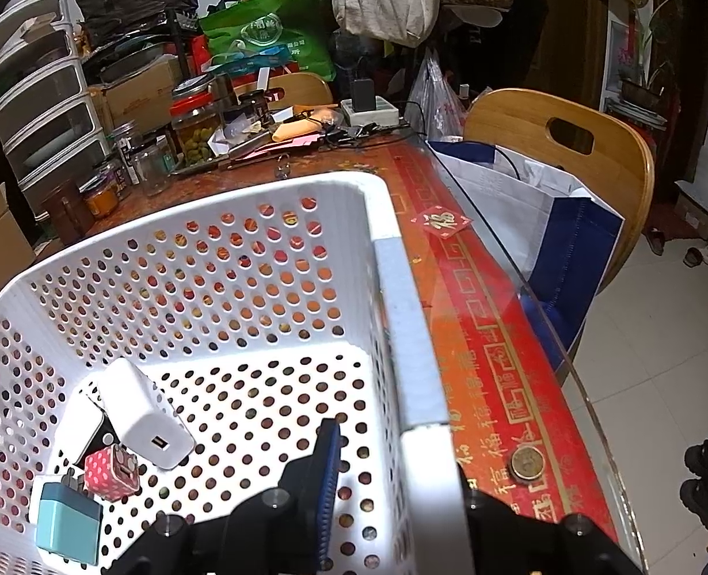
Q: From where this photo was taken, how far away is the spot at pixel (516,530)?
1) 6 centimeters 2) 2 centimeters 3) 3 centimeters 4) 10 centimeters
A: 1
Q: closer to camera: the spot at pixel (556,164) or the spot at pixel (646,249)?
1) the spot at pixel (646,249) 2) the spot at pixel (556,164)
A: 2
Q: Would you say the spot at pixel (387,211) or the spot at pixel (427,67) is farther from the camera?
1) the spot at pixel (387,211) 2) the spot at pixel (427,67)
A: 2
